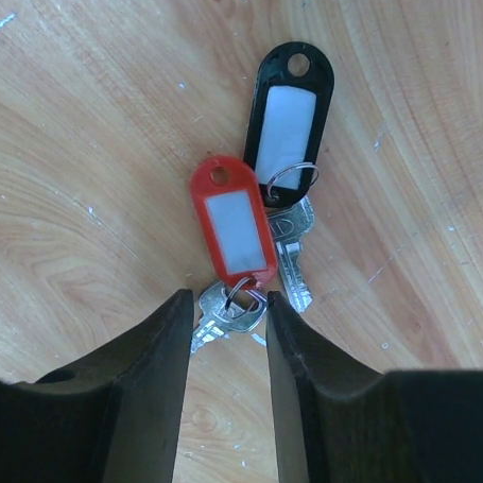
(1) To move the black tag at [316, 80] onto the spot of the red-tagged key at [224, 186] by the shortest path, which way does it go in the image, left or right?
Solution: Left
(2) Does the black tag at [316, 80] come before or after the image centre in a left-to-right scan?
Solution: After
